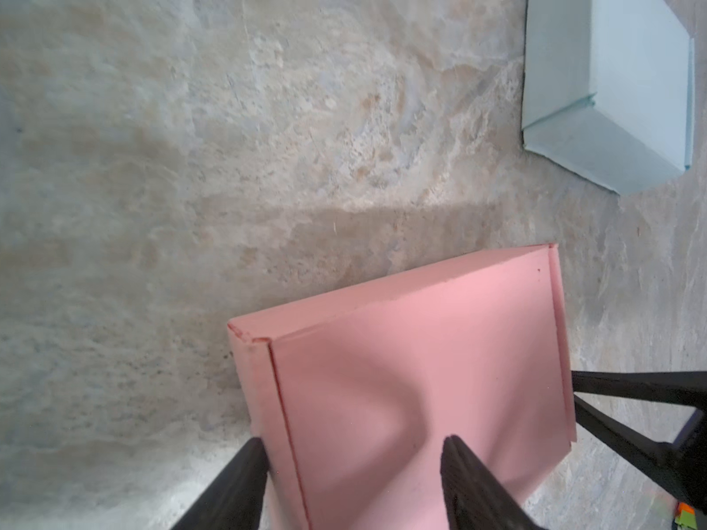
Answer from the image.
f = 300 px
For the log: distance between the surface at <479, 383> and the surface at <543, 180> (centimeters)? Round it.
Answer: Around 17cm.
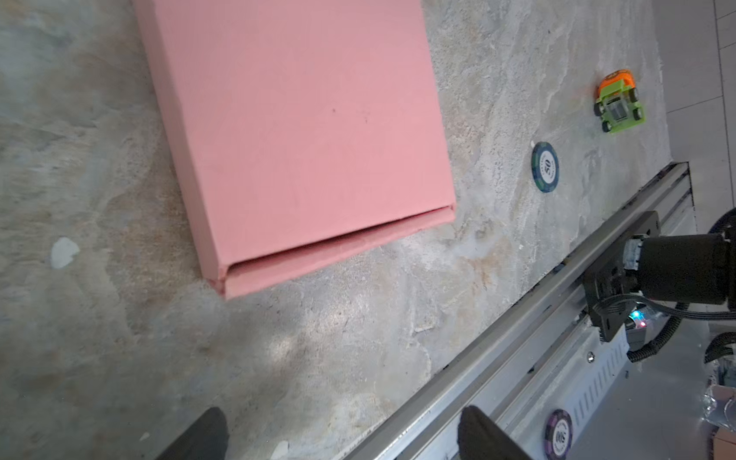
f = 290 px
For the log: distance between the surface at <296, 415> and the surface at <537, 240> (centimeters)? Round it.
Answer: Around 24cm.
